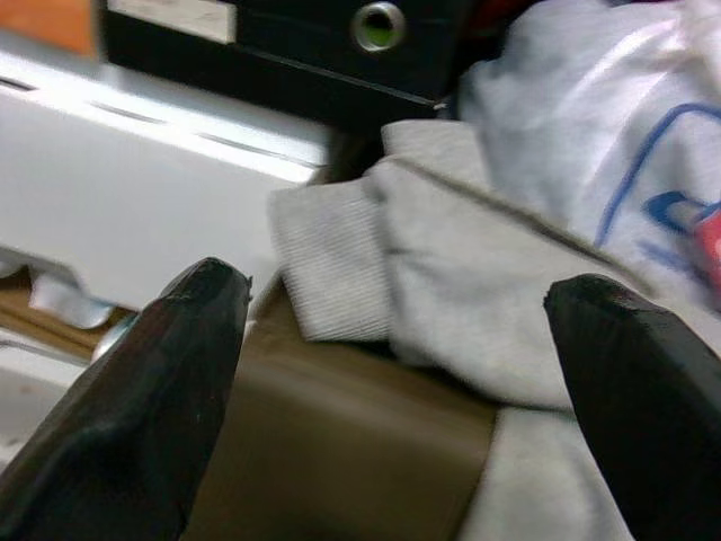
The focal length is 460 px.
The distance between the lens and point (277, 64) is 0.252m.
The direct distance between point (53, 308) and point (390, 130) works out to 0.327m.
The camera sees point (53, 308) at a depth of 0.378m.
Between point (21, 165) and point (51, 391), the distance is 0.249m.
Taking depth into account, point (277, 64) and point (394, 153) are 0.089m apart.
